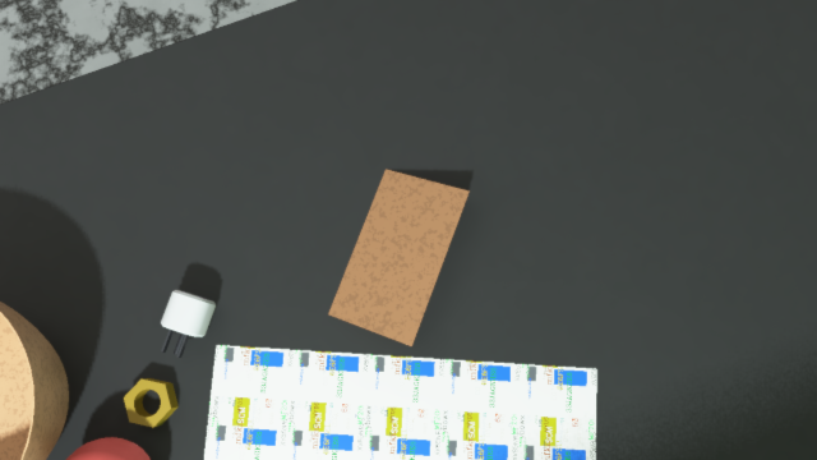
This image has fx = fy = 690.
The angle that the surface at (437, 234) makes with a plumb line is 69 degrees.
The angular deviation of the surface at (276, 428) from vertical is 90 degrees.
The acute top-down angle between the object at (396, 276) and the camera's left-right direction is 69 degrees.
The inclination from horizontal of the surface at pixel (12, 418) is 0 degrees.
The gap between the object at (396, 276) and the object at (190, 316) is 8.7 cm.
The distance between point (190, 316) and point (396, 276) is 15.6 cm.
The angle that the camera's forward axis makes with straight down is 10 degrees.
